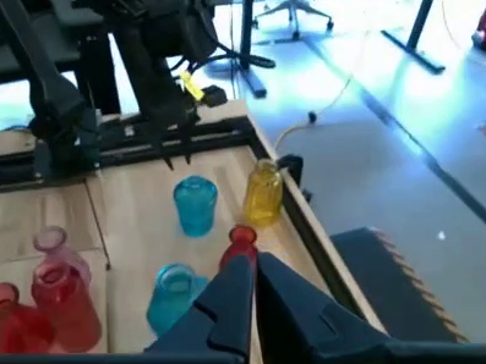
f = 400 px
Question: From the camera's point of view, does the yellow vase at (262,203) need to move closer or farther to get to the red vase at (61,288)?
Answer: closer

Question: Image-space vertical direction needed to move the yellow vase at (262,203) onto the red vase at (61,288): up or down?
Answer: down

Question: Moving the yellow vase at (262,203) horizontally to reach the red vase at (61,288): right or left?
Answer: left

